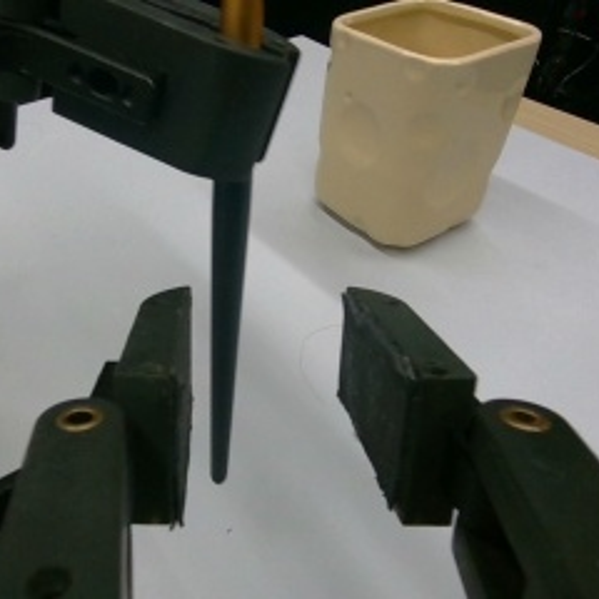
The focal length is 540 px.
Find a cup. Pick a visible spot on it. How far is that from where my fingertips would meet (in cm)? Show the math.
Where the fingertips would meet: pixel (264, 330), depth ≈ 11.2 cm
Cup: pixel (385, 193), depth ≈ 28.4 cm
Ahead = object depth - fingertip depth = 28.4 - 11.2 = 17.2 cm
Right of the fingertips ≈ 7.7 cm
Down from the fingertips ≈ -6.2 cm
Distance = sqrt(ahead^2 + right^2 + down^2) = sqrt(17.2^2 + 7.7^2 + (-6.2)^2) = 19.8 cm
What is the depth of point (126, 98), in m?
0.092
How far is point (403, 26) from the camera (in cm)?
30.4
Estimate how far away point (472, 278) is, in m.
0.293
